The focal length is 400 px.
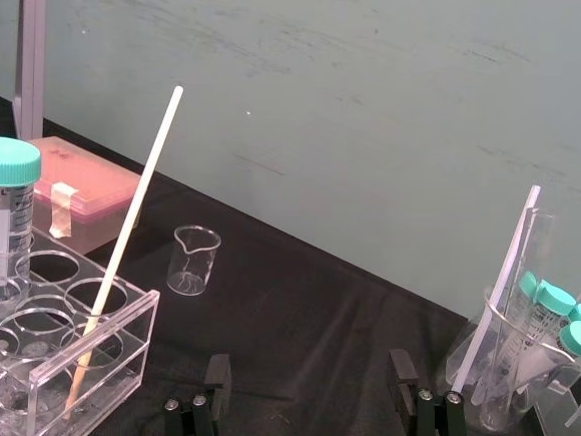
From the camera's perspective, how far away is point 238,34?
2.372 feet

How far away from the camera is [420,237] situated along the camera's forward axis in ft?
2.398

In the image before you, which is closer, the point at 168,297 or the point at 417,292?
the point at 168,297

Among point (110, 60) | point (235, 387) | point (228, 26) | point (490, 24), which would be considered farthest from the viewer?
point (110, 60)

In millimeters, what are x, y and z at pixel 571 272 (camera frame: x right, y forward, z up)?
(476, 666, -92)

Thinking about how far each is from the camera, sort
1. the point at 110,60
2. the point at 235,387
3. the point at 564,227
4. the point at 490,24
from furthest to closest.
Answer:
the point at 110,60, the point at 564,227, the point at 490,24, the point at 235,387

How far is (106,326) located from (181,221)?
0.861 feet

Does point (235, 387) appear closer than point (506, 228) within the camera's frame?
Yes

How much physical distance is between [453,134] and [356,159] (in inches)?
6.61

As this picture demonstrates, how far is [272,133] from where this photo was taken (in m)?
0.762

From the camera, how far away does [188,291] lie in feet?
1.100

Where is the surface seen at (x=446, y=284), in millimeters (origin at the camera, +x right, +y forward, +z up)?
(293, 742, -125)

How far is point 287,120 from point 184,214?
355 mm

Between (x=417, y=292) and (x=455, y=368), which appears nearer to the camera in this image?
(x=455, y=368)

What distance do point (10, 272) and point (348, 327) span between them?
27.5 centimetres

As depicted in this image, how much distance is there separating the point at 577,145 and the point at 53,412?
729 millimetres

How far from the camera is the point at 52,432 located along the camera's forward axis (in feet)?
0.651

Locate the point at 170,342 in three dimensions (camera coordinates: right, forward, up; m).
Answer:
(-0.088, 0.288, -0.092)

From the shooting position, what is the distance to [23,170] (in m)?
0.194

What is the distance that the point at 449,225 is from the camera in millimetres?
707

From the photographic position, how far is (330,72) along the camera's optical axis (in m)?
0.694

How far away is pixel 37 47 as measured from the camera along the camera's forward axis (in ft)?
1.442

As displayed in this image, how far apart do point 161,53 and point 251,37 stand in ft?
0.648
